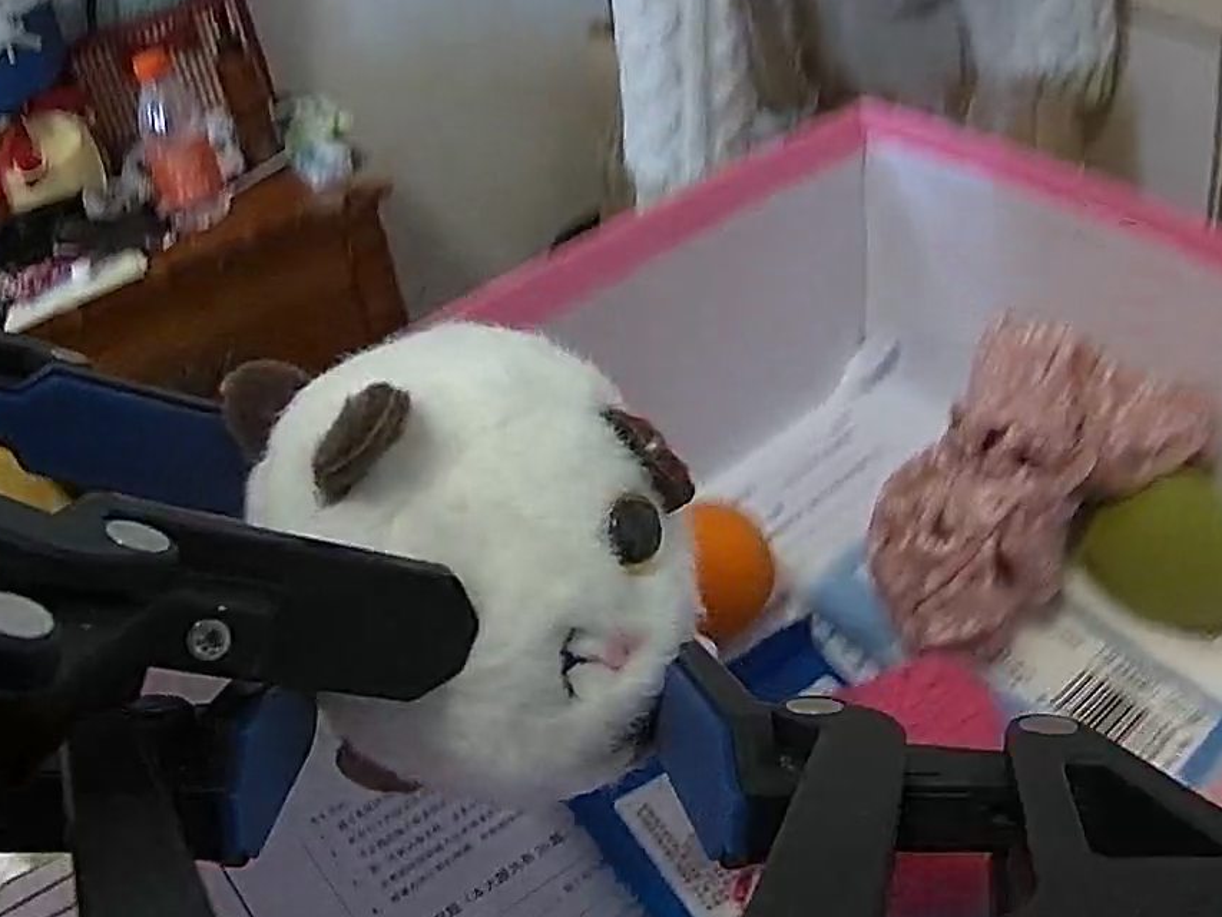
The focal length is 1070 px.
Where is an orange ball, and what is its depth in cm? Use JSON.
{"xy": [737, 553], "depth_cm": 28.4}
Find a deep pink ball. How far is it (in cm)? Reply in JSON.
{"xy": [927, 697], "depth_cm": 21.1}
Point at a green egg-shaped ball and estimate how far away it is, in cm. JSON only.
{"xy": [1178, 553], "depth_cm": 23.4}
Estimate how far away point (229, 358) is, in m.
1.03
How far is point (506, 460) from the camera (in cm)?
14.1
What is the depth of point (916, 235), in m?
0.33
